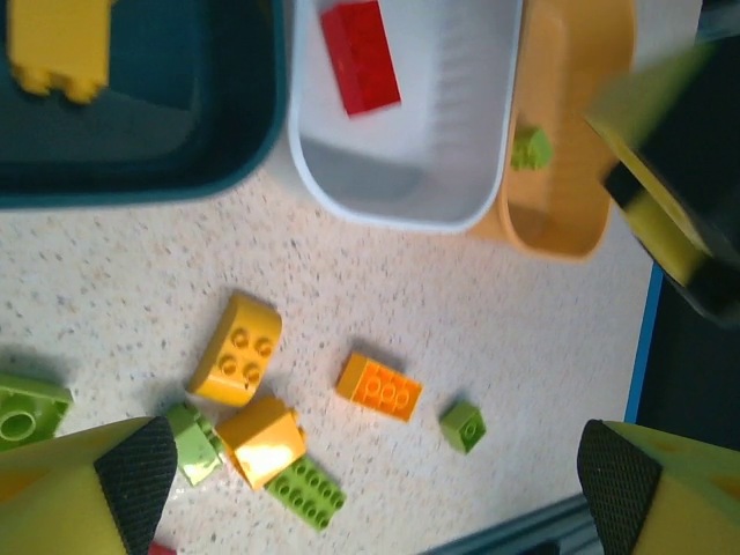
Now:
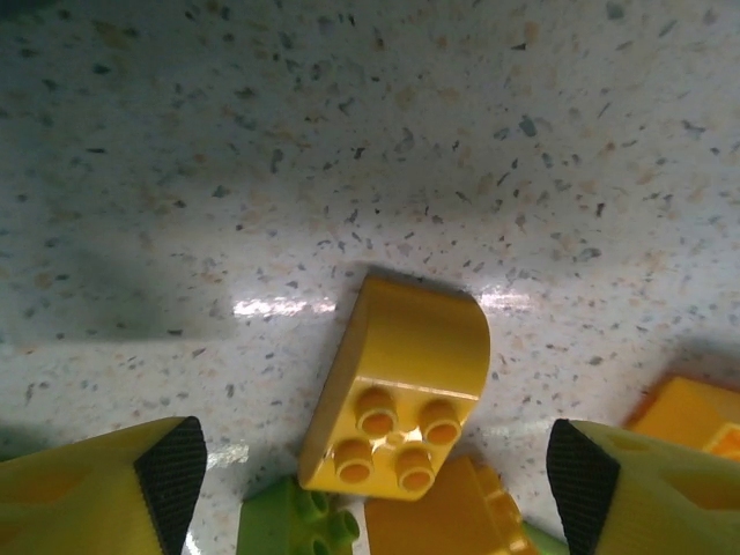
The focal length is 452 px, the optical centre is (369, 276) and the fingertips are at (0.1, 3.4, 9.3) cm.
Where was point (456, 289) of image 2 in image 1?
[267, 303]
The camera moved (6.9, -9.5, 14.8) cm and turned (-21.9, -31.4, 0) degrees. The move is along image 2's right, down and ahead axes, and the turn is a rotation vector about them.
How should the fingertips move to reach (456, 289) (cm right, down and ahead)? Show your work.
Same point in image 1: (267, 303)
Lens distortion: small
Without the rotation = (267, 303) rotated by (21.9, 31.4, 0) degrees = (527, 118)
Parallax in y = 118 - 289 = -171 px
Pixels from centre = 118 - 276 = -158 px
Depth = (focal length × move down - pixels from centre × move ahead) / parallax = (452 × (-9.5) - (-158) × 14.8) / (-171) = (-4294 - (-2338.4)) / (-171) = -1955.6 / (-171) = 11.4 cm
Right of the camera = (x - centre x) × depth / focal length = (456 - 369) × 11.4 / 452 = 2.2 cm
Down from the camera = (y - centre y) × depth / focal length = (289 - 276) × 11.4 / 452 = 0.3 cm
From the fingertips = (right, down, depth) - fingertips = (2.2, 0.3, 11.4) - (0.1, 3.4, 9.3) = (2.1, -3.1, 2.1) cm
Would closing now pinch that exact spot? no
